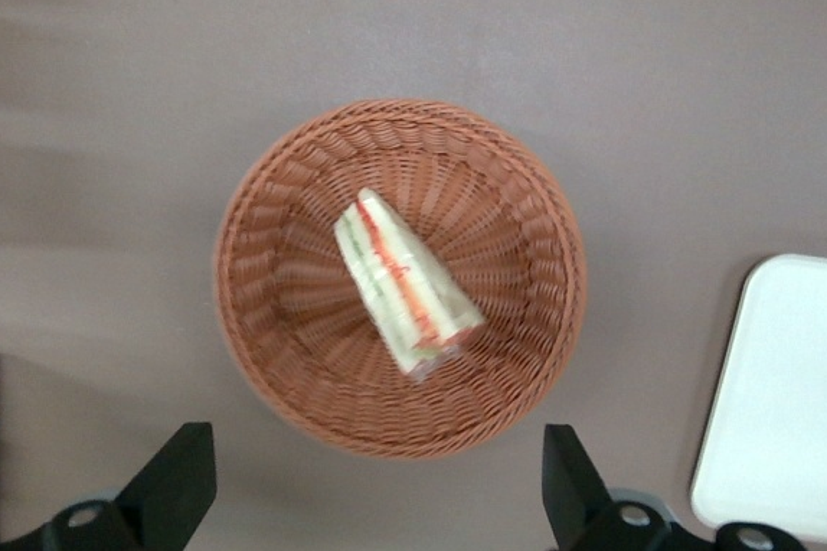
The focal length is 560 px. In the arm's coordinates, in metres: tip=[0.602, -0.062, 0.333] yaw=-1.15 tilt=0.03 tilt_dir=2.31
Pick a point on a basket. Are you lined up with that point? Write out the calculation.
Basket: at (467, 186)
Going straight down, the gripper lands at: (414, 269)
Gap right in the picture ≈ 0.042 m
Gap up in the picture ≈ 0.051 m
Picture right, in the arm's axes = (cos(yaw), sin(yaw)) = (cos(-1.15), sin(-1.15)) = (0.408, -0.913)
Picture up, in the arm's axes = (-sin(yaw), cos(yaw)) = (0.913, 0.408)
Move = gap right * picture right + gap up * picture up = 0.042 * (0.408, -0.913) + 0.051 * (0.913, 0.408) = (0.064, -0.018) m
New position = tip + move = (0.602, -0.062) + (0.064, -0.018) = (0.666, -0.080) m
Distance to move = sqrt(0.064^2 + (-0.018)^2) = 0.066 m
Lined up (within 0.02 m)? 0.066 >= 0.02, so no
